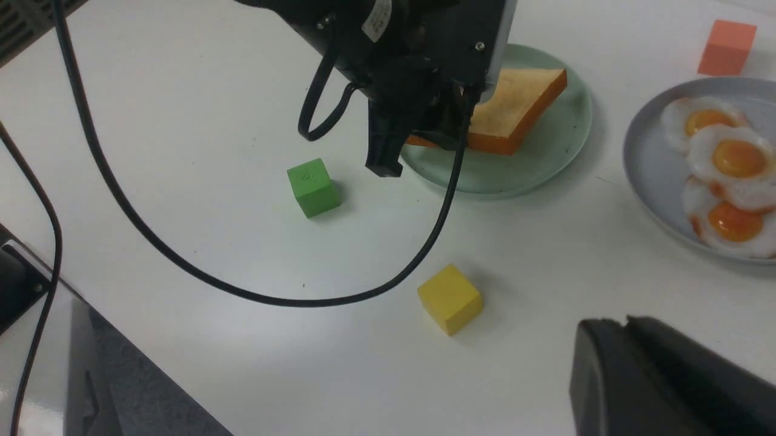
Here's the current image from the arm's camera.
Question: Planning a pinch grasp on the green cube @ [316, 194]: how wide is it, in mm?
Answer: 35

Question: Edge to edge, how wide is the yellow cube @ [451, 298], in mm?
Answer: 39

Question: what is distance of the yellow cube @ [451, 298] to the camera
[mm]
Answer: 415

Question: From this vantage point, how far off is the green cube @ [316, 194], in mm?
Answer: 494

